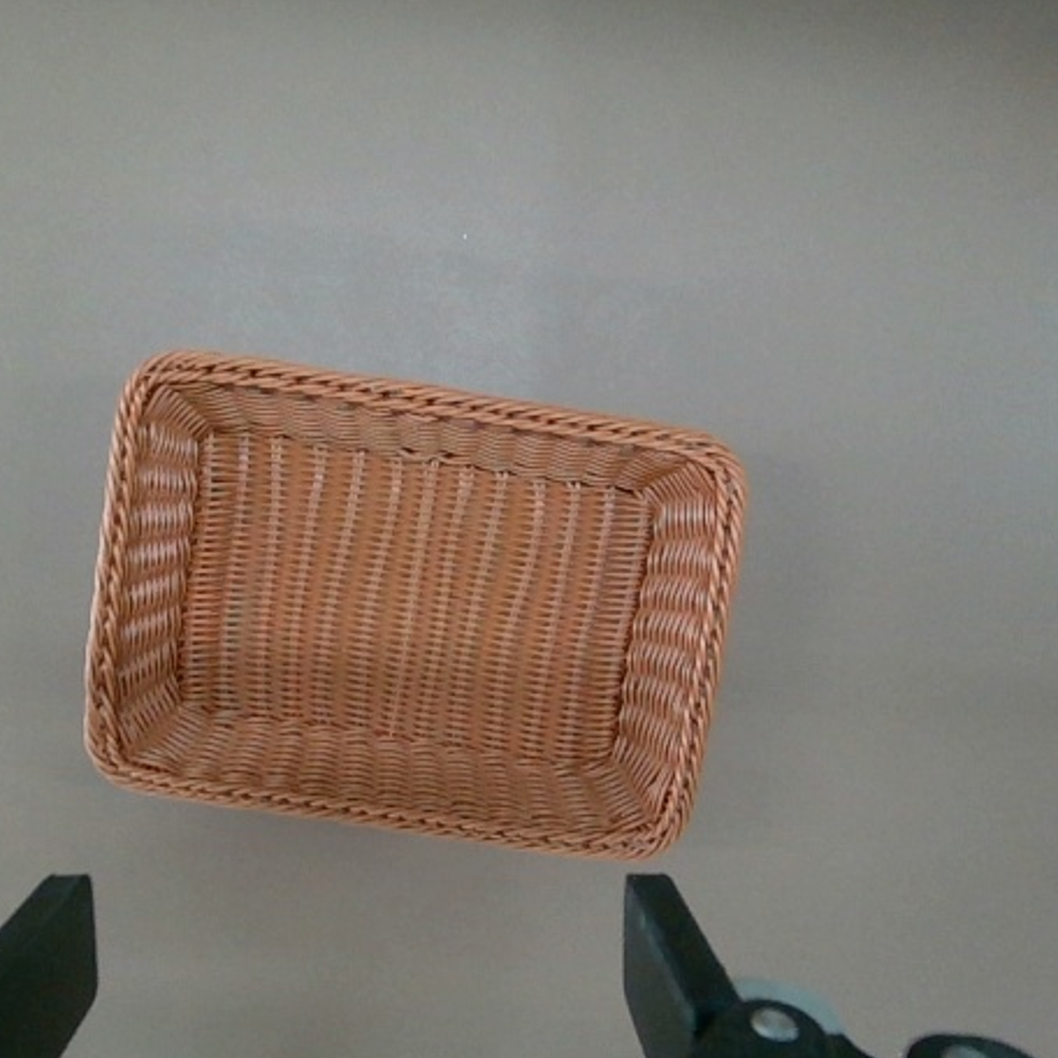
In this image, is the brown basket narrower than 560 mm?
yes

